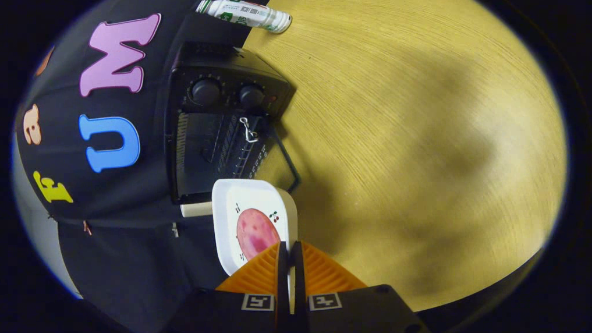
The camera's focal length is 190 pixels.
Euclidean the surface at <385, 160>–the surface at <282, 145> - 0.14 meters.
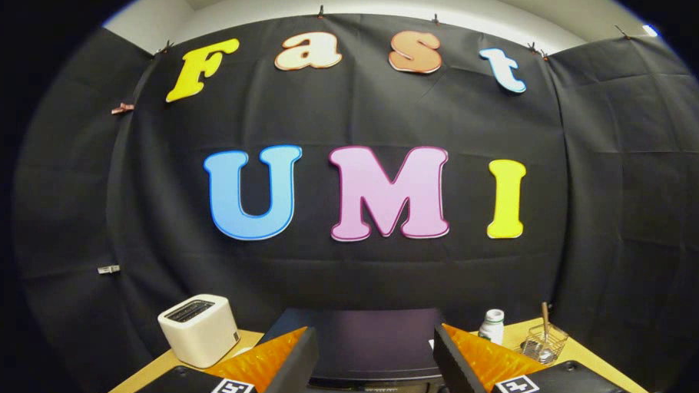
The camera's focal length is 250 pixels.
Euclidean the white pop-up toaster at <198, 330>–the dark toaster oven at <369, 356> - 0.41 meters.
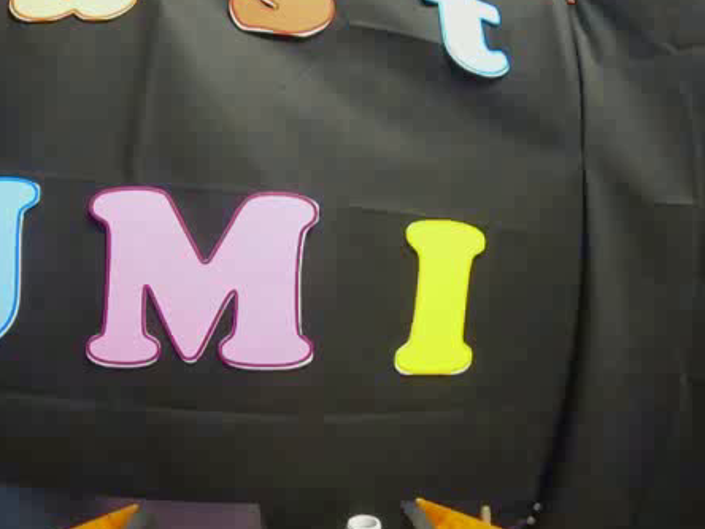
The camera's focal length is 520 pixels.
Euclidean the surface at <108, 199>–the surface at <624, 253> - 1.02 meters.
